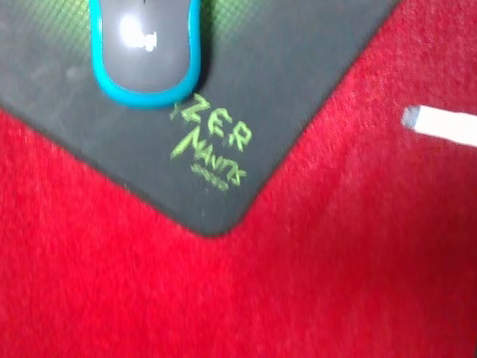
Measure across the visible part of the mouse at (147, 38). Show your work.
Actual span ≈ 5.3 cm
Edges: (92, 38), (200, 38)
Span in the image = 200 − 92 = 108 px
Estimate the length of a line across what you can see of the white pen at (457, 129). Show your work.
Actual span ≈ 1.7 cm
Edges: (455, 142), (462, 113)
Span in the image = √((462 − 455)² + (142 − 113)²) = 30 px
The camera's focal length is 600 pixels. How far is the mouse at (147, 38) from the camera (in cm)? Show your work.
Distance from the camera = focal length × actual span ÷ span in the image = 600 × 5.3 ÷ 108 = 29.4 cm
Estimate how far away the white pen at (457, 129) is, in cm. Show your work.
Distance from the camera = focal length × actual span ÷ span in the image = 600 × 1.7 ÷ 30 = 34.0 cm
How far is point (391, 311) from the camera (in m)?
0.373
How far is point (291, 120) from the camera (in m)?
0.340
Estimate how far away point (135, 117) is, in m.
0.333
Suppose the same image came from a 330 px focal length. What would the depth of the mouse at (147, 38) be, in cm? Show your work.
Distance from the camera = focal length × actual span ÷ span in the image = 330 × 5.3 ÷ 108 = 16.2 cm
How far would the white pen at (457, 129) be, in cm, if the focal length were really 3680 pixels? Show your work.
Distance from the camera = focal length × actual span ÷ span in the image = 3680 × 1.7 ÷ 30 = 208.5 cm
